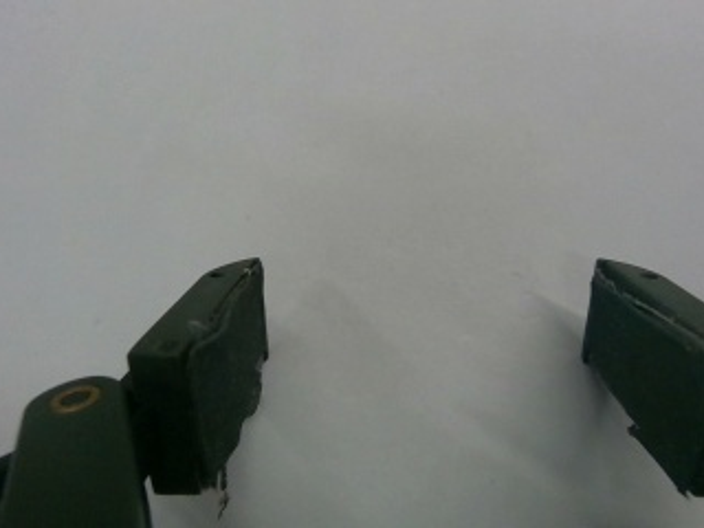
Q1. From where this photo was taken, how far away is the point at x=45, y=229?
A) 9.3 centimeters
B) 13.4 centimeters
A1. B

Q2. How much farther than the point at x=141, y=403 is the point at x=647, y=247 from the camera?
A) 6.1 centimeters
B) 3.5 centimeters
A2. A

Q3. what depth is the point at x=322, y=159 at
A) 14.4 centimeters
B) 2.3 centimeters
C) 4.2 centimeters
D) 7.8 centimeters
A3. A

Q4. Quick one: depth of the point at x=364, y=108?
A) 15.4 centimeters
B) 3.6 centimeters
C) 7.4 centimeters
D) 31.8 centimeters
A4. A

Q5. distance camera the point at x=441, y=273
A) 19.9 centimeters
B) 7.8 centimeters
C) 31.8 centimeters
D) 12.4 centimeters
A5. D

Q6. What distance is the point at x=23, y=218 from the camera at?
A) 59.3 centimeters
B) 28.4 centimeters
C) 6.5 centimeters
D) 13.6 centimeters
A6. D

